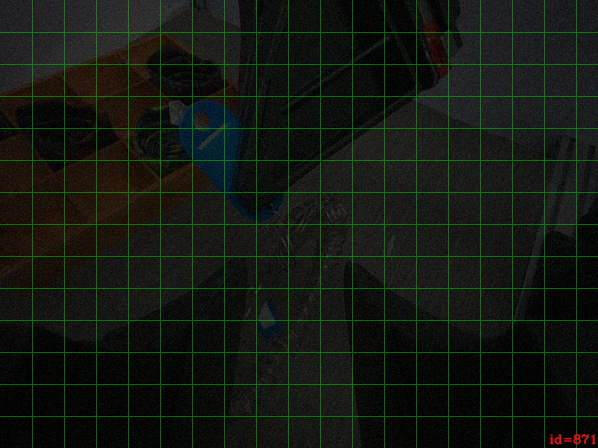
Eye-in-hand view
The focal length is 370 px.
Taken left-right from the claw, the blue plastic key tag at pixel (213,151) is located twenty-seven millimetres left.
